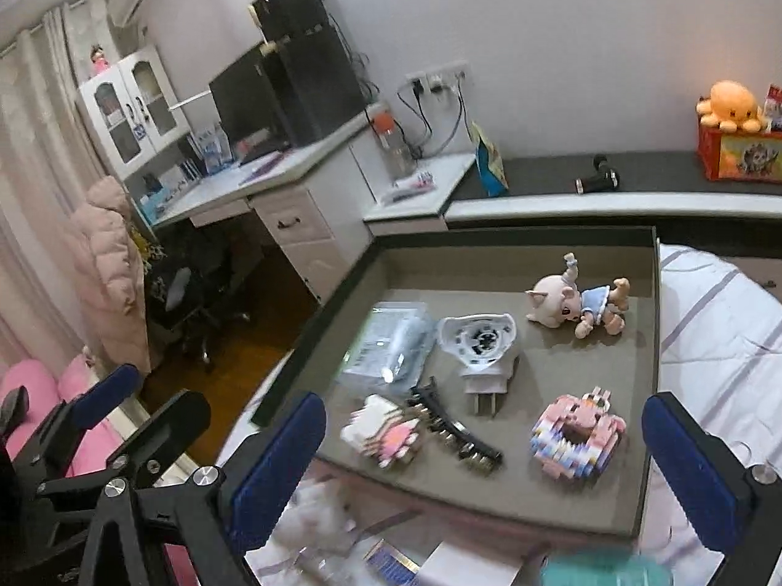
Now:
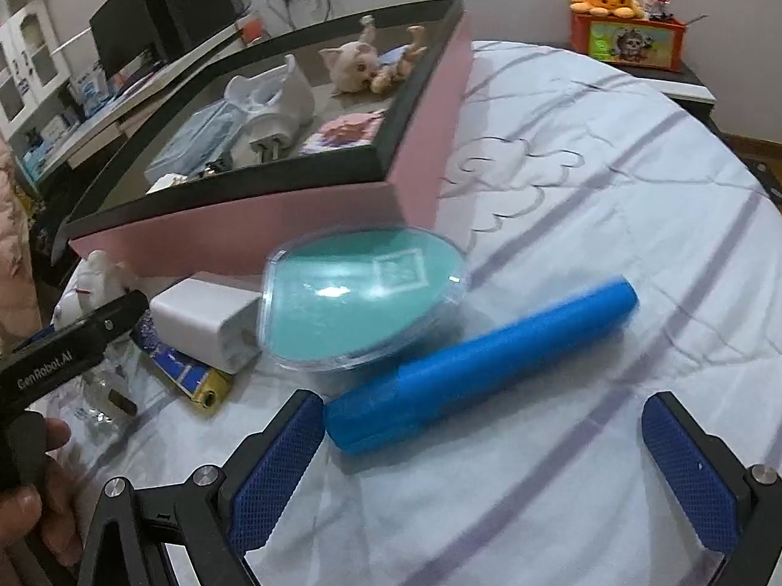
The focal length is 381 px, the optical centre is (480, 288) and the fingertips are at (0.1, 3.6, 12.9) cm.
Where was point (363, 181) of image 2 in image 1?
[616, 535]
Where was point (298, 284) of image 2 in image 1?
out of view
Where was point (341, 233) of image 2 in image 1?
[588, 549]
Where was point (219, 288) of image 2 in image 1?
[477, 562]
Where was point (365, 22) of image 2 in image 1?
[569, 262]
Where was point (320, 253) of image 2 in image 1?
[575, 565]
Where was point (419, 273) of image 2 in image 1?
out of view
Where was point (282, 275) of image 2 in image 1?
[550, 580]
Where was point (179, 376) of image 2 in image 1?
out of view
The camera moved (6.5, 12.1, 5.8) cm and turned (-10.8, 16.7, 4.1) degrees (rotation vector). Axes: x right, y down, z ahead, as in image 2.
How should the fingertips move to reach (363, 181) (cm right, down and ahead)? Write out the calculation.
In image 1: (616, 535)
Lens distortion: too large to triangulate
Estimated depth ≈ 11.6 cm
Right of the camera ≈ -3.8 cm
Down from the camera ≈ -3.5 cm
From the fingertips = (right, down, depth) − fingertips = (-3.8, -3.5, 11.6) − (0.1, 3.6, 12.9) = (-3.9, -7.1, -1.3) cm
Would the fingertips close on that exact spot? no
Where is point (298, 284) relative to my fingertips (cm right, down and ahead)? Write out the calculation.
In image 1: out of view, so can't triangulate
Estimated depth ≈ 11.6 cm
Right of the camera ≈ -6.0 cm
Down from the camera ≈ -0.1 cm
From the fingertips = (right, down, depth) − fingertips = (-6.0, -0.1, 11.6) − (0.1, 3.6, 12.9) = (-6.1, -3.7, -1.3) cm
Would the fingertips close on that exact spot? no
